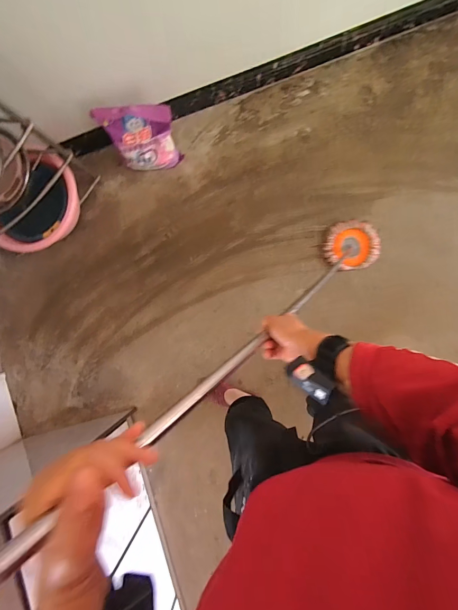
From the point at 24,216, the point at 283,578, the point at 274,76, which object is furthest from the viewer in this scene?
the point at 274,76

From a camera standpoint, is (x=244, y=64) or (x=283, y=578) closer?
(x=283, y=578)

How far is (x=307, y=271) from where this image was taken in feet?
4.11

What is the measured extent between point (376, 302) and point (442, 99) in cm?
92.8

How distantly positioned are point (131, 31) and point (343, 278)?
1.27 meters

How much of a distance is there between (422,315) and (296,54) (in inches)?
48.08

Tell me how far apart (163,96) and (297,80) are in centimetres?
60.6

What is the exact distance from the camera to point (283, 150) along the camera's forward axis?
1342mm

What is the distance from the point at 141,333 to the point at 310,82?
1346mm

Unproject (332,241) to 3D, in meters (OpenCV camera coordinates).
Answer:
(0.418, -0.258, 1.249)

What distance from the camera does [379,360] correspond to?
0.37m

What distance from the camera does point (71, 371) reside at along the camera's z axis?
134.1 cm

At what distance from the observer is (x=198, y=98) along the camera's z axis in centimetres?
135.4

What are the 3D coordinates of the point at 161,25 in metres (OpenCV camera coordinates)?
(-0.262, -1.078, 1.187)

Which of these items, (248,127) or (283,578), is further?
(248,127)

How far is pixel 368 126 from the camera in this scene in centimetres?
132.4

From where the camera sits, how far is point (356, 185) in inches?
50.89

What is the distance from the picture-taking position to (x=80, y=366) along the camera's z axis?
52.15 inches

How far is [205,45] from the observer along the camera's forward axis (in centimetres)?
124.8

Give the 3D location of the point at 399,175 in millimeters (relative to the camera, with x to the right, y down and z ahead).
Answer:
(705, -534, 1275)

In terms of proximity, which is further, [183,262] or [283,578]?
[183,262]

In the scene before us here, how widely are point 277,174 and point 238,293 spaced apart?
1.779 ft

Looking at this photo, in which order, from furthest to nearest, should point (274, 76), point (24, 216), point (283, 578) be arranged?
1. point (274, 76)
2. point (24, 216)
3. point (283, 578)
